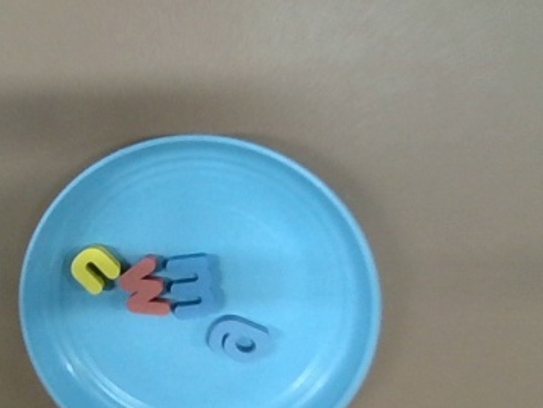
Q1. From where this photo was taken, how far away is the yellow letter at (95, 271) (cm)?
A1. 34 centimeters or so.

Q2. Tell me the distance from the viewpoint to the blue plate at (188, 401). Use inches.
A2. Close to 14 inches.

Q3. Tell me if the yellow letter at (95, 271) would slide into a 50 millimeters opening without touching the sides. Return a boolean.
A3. True

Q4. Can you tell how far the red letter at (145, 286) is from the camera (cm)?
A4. Looks like 33 centimeters.

